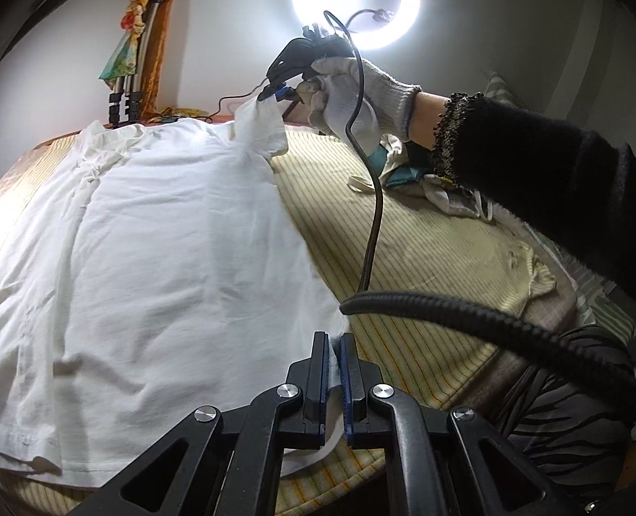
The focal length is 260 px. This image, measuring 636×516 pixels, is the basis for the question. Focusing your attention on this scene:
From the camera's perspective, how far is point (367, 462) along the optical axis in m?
0.114

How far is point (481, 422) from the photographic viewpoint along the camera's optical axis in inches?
2.08

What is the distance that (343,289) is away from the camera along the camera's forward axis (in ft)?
0.702

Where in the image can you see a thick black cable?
[497,320]

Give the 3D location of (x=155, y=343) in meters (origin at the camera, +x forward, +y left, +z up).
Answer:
(0.131, 0.100, -0.051)

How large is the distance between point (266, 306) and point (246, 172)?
0.615 ft

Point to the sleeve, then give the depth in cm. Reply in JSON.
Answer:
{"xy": [262, 123], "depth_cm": 33.3}

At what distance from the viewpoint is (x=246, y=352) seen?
14.7 cm

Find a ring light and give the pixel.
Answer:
(355, 7)

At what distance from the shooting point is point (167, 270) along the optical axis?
0.171 metres

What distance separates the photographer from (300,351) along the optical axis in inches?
6.13

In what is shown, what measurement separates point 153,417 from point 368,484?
12.5 cm

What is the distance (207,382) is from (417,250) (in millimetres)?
252

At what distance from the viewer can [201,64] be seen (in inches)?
15.68

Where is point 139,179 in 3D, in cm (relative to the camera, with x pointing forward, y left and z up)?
(24.1, 20.5, 9.1)

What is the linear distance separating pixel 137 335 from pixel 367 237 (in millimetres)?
231

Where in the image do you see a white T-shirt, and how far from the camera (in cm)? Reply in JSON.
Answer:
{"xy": [163, 247], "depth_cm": 18.5}

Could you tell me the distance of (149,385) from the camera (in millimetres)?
111

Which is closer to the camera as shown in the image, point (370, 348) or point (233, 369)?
point (233, 369)

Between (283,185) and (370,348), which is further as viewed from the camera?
(283,185)

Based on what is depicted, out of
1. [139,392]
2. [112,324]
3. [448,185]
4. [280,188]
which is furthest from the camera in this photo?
[448,185]
